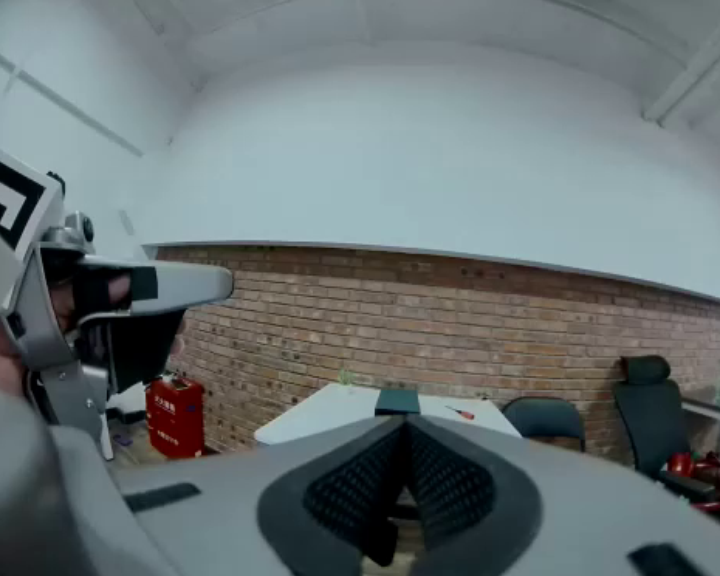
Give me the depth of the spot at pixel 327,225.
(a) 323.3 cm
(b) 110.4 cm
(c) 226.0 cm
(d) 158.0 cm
(b) 110.4 cm
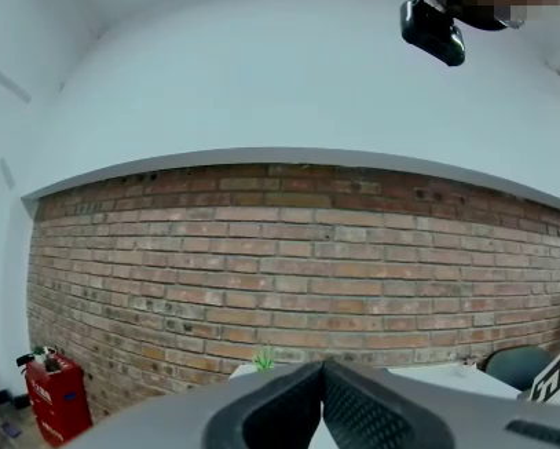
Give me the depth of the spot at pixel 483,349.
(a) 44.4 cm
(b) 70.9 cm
(a) 44.4 cm
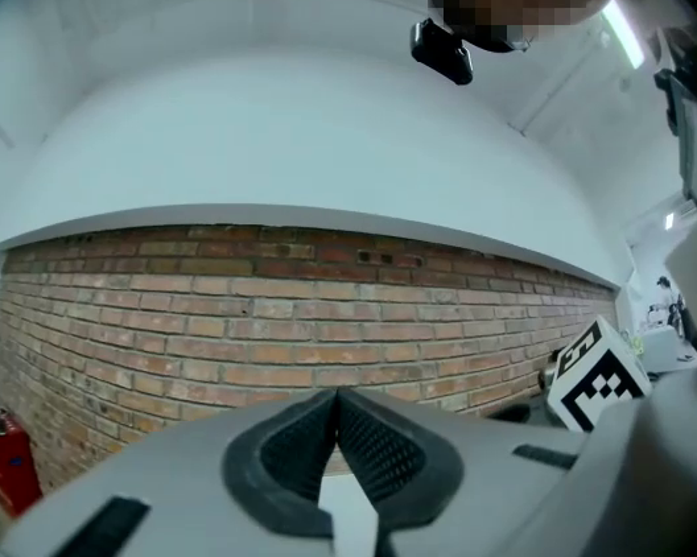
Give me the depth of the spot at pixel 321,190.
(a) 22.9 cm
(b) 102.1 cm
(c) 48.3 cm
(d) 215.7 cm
(c) 48.3 cm
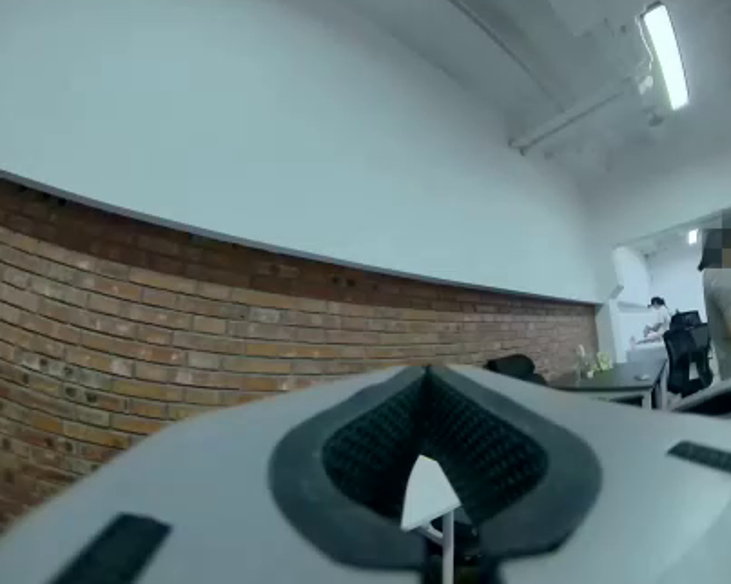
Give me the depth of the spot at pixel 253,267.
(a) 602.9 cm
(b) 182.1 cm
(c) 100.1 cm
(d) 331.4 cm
(c) 100.1 cm
